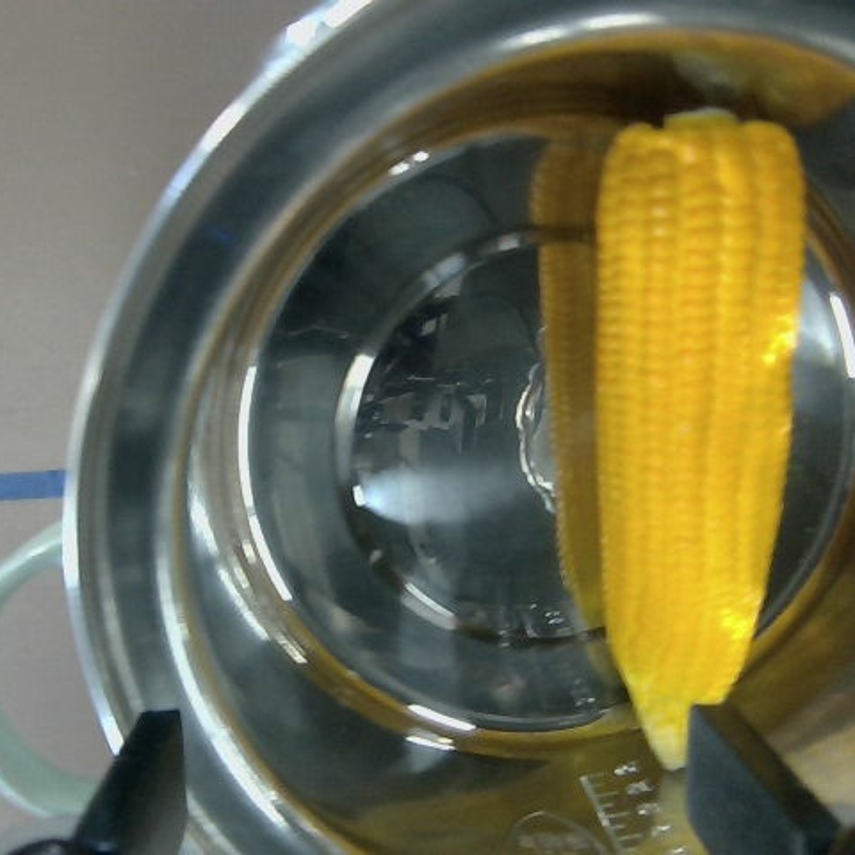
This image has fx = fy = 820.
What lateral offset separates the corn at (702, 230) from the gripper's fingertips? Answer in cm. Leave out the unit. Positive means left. -6.4
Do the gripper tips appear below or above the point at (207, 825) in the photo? above
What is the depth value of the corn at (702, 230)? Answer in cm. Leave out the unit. 18.6
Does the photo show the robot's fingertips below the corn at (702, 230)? yes
